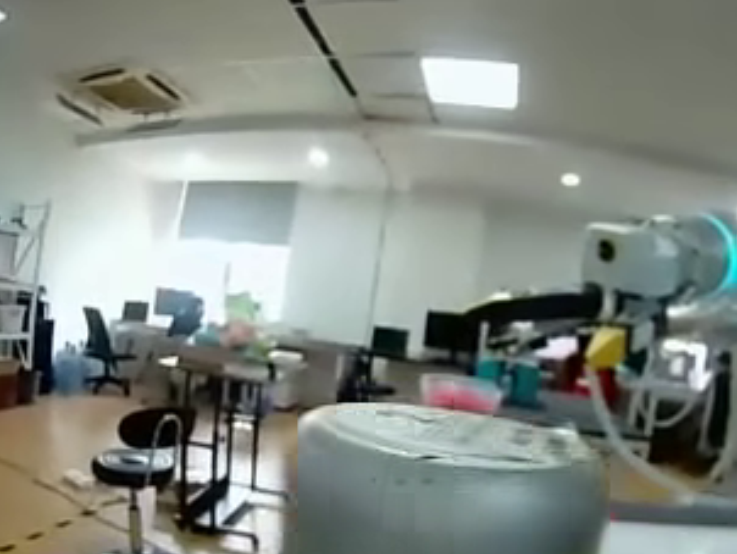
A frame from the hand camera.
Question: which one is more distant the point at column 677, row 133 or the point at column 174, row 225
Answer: point at column 174, row 225

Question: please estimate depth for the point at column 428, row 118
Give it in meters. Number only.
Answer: 3.95

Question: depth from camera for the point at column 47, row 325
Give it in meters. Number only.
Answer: 4.25

